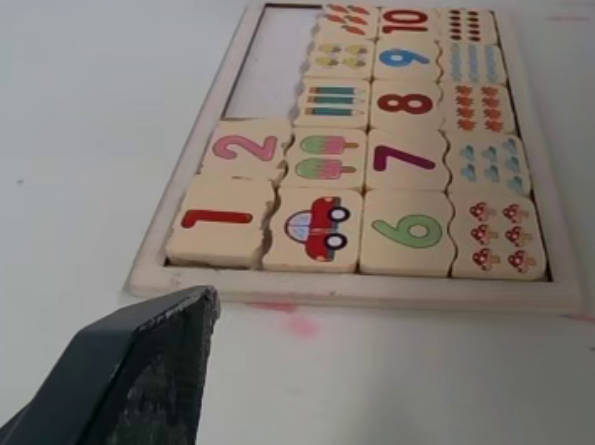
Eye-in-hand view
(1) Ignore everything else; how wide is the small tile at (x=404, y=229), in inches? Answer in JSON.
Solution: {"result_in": 1}
